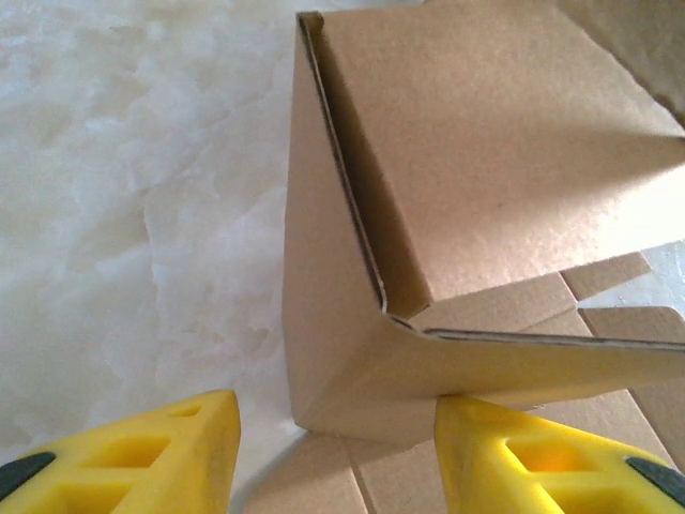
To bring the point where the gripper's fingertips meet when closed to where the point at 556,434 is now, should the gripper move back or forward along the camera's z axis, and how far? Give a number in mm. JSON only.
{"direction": "back", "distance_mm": 22}

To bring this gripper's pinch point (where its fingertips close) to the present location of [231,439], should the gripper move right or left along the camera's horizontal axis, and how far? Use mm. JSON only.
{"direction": "left", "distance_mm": 23}

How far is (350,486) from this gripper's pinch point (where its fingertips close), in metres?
0.099

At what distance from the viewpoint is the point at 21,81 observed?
0.235 m

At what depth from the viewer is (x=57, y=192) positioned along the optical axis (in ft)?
0.688

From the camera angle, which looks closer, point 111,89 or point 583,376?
point 583,376

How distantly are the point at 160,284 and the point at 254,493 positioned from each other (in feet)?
0.330

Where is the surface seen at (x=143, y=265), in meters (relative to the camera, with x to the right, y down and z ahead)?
(-0.091, 0.002, 0.200)

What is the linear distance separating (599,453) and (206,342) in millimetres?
160

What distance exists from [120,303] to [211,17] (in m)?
0.199

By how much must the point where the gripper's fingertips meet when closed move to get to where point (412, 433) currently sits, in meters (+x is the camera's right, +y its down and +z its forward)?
(0.026, 0.025, 0.051)

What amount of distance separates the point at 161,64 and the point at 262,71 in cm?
6.1

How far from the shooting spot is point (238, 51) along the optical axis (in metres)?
0.266

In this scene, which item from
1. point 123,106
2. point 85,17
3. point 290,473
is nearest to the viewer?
point 290,473

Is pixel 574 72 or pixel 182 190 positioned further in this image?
pixel 182 190

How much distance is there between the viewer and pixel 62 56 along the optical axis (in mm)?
246

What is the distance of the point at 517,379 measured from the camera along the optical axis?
0.081m

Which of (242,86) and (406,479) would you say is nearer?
(406,479)

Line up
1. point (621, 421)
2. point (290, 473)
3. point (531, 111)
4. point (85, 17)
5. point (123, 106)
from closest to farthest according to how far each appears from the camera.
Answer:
1. point (531, 111)
2. point (290, 473)
3. point (621, 421)
4. point (123, 106)
5. point (85, 17)

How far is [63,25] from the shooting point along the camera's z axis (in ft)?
0.839

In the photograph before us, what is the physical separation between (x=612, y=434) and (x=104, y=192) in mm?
275

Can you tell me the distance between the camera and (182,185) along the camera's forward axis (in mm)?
221

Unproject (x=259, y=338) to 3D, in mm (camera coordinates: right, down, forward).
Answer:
(-35, 36, 193)

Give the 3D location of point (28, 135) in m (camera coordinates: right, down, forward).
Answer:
(-0.163, -0.066, 0.221)

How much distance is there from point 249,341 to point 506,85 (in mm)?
151

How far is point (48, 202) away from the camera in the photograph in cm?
20.7

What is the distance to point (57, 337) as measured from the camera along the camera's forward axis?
0.182 m
